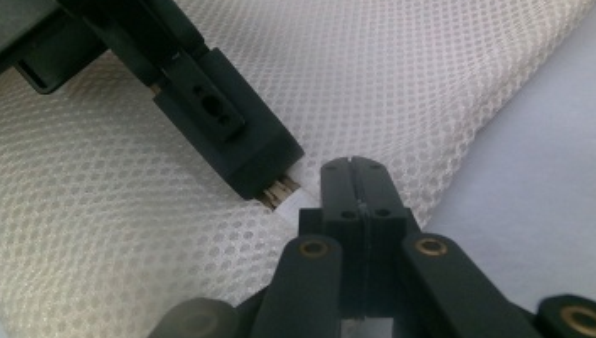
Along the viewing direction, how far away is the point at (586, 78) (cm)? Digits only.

14.1

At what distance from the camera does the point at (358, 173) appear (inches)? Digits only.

3.6

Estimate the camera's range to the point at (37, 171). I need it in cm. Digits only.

13.0

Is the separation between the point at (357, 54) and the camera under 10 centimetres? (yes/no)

No

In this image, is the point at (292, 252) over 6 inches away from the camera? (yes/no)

No

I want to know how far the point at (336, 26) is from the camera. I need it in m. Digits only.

0.172

